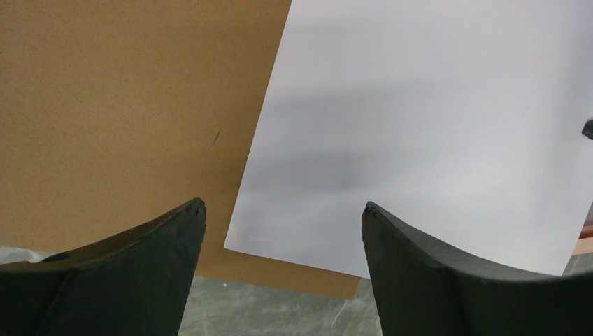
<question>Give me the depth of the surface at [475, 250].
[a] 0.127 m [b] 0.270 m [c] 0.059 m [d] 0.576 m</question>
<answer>[b] 0.270 m</answer>
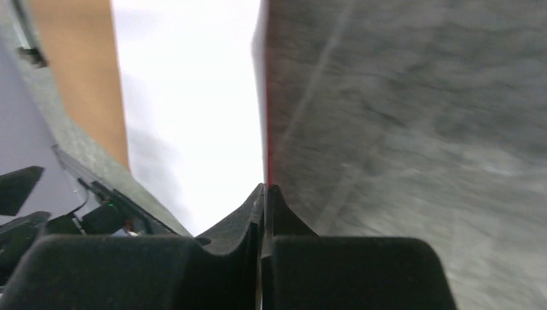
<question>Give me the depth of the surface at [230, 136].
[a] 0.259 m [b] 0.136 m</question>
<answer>[a] 0.259 m</answer>
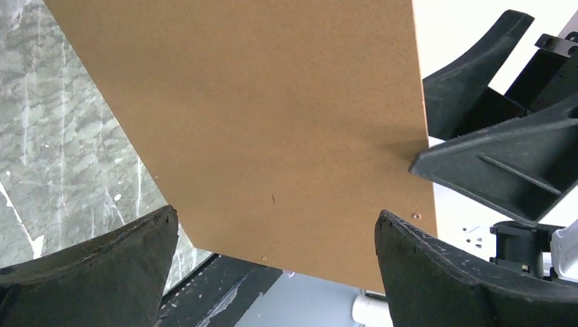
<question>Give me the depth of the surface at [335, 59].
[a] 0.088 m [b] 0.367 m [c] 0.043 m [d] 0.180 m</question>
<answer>[d] 0.180 m</answer>
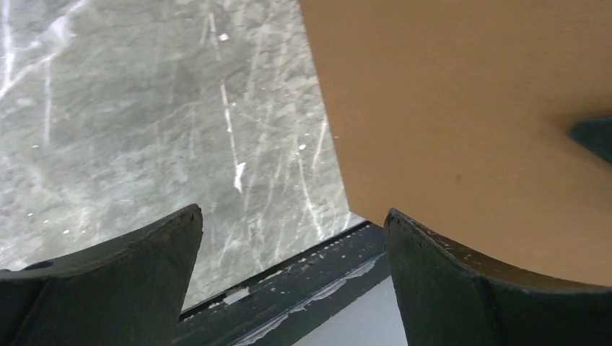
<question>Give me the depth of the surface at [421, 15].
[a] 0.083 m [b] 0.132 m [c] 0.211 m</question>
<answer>[c] 0.211 m</answer>
